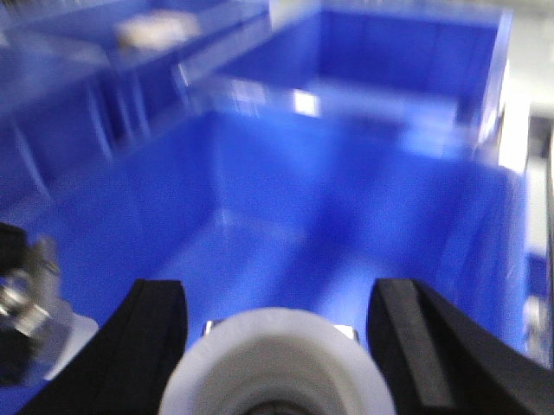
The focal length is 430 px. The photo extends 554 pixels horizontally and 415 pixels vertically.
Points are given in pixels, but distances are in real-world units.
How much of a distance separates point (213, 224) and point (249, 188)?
0.07 m

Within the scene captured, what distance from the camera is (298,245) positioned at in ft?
1.62

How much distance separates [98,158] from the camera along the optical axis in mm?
548

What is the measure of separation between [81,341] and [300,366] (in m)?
0.14

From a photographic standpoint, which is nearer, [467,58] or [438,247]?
[438,247]

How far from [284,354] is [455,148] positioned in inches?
12.78

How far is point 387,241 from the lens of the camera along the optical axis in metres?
0.46

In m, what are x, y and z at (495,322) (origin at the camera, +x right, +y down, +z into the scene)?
(0.126, 0.074, 0.250)

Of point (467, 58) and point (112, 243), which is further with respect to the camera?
point (467, 58)

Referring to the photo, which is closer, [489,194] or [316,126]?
[489,194]

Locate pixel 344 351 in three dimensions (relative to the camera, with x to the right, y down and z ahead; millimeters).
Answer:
(15, 35, 95)

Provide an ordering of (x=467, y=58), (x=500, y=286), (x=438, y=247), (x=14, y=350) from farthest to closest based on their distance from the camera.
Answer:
(x=467, y=58)
(x=438, y=247)
(x=500, y=286)
(x=14, y=350)

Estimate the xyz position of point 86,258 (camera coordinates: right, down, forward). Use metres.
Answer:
(-0.160, 0.054, 0.362)

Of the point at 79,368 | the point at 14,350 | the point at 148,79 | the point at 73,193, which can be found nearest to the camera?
the point at 79,368

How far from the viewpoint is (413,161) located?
0.40 metres

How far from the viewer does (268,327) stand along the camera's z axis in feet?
0.33

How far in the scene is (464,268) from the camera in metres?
0.40

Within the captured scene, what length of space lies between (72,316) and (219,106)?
28.6 cm

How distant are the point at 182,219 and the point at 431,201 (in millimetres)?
262

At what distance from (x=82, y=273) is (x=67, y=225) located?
4.8cm

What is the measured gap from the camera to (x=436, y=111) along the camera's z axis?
0.78 metres

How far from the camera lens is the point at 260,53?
0.64m

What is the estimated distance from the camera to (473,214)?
1.270 feet
